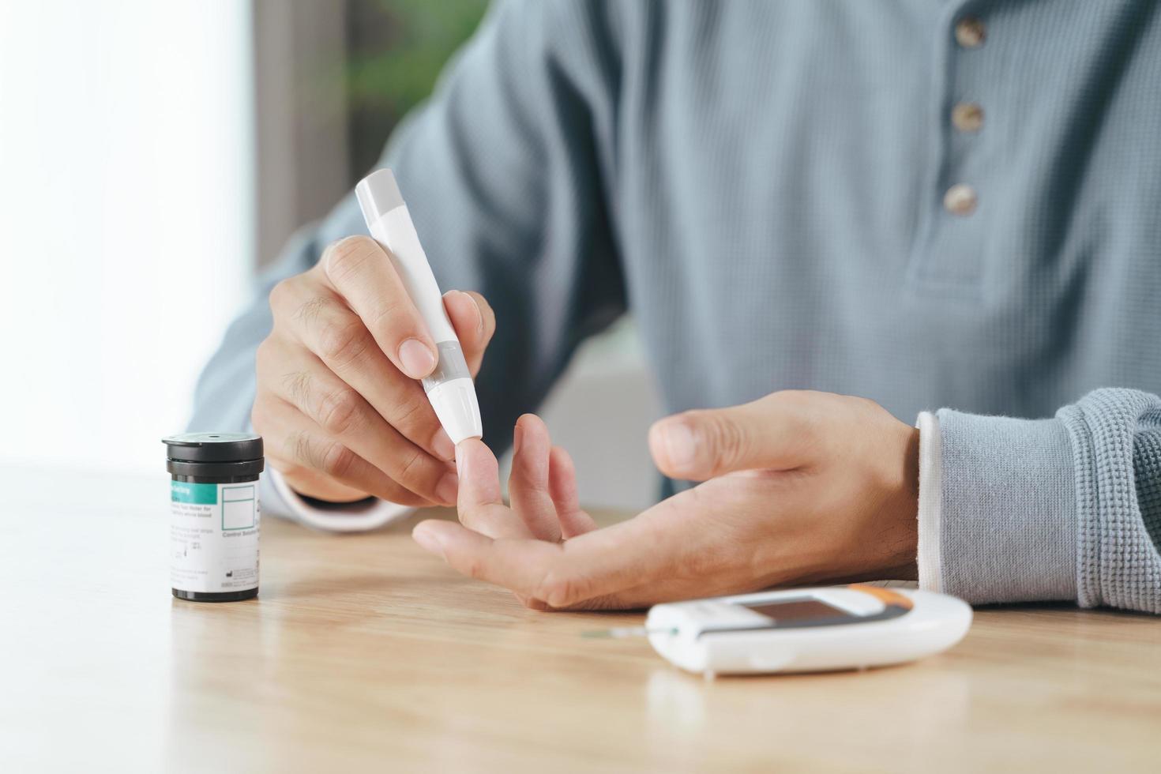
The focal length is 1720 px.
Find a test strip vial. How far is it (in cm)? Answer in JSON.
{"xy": [214, 516], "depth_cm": 55.3}
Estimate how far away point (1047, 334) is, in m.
0.767
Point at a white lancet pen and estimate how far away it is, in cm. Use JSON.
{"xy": [425, 299], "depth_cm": 59.1}
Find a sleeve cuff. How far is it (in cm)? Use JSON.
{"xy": [1000, 511], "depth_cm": 54.9}
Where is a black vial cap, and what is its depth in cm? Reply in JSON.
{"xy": [214, 454], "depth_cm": 55.1}
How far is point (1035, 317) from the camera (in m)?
0.763
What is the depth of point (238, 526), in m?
0.558
